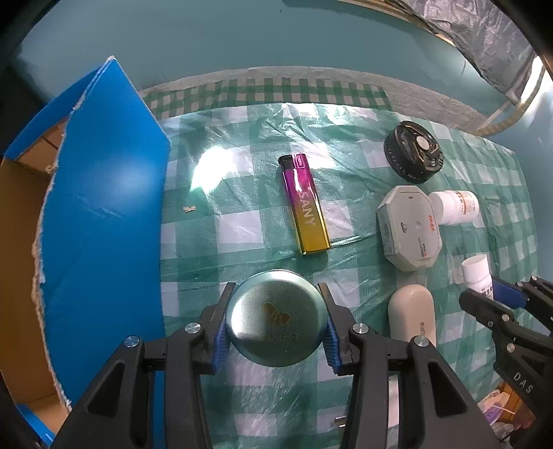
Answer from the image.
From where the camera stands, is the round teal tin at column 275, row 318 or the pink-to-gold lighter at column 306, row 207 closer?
round teal tin

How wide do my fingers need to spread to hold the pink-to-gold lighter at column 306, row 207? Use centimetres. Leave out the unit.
2

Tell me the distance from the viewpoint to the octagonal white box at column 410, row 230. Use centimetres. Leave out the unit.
14

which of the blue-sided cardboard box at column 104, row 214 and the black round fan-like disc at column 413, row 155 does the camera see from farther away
black round fan-like disc

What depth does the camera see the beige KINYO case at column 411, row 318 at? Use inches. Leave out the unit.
5

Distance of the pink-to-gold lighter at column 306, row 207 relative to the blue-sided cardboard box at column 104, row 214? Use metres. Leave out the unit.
0.13

